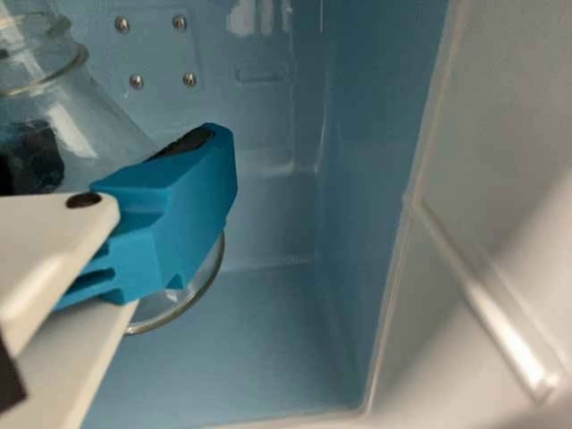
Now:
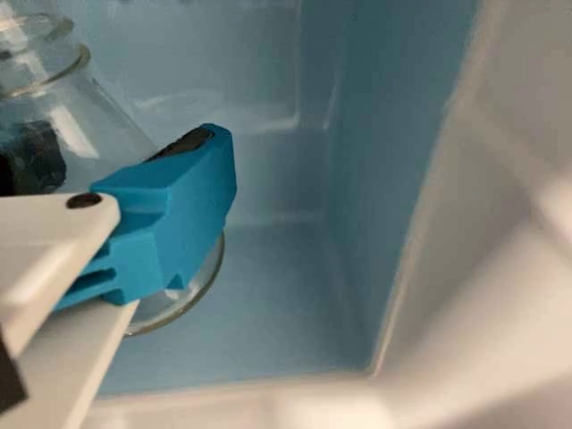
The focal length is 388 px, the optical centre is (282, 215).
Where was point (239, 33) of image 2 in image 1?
[235, 106]
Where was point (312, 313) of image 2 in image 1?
[308, 355]
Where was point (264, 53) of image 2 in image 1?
[258, 121]
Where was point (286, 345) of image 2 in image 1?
[284, 387]
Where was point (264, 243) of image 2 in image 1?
[263, 287]
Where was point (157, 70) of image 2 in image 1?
[163, 139]
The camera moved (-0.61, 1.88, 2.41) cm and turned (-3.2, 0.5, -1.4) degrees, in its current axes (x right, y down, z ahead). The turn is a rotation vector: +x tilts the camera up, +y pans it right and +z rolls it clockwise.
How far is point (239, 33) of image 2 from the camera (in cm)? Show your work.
Match in image 1: (235, 106)
Lens distortion: small
Without the rotation = (235, 106) rotated by (3.2, -0.5, 1.4) degrees = (234, 81)
Shift in y = 81 - 33 = 48 px
Pixels from centre = 81 - 215 = -134 px
Depth = (focal length * move down - pixels from centre * move ahead) / shift = (388 * 1.88 - (-134) * 2.41) / 48 = (729.44 - (-322.94)) / 48 = 1052.38 / 48 = 21.9 cm
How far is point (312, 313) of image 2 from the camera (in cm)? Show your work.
Match in image 1: (308, 355)
Lens distortion: small
Without the rotation = (308, 355) rotated by (3.2, -0.5, 1.4) degrees = (301, 331)
Shift in y = 331 - 313 = 18 px
Pixels from centre = 331 - 215 = 116 px
Depth = (focal length * move down - pixels from centre * move ahead) / shift = (388 * 1.88 - 116 * 2.41) / 18 = (729.44 - 279.56) / 18 = 449.88 / 18 = 25.0 cm
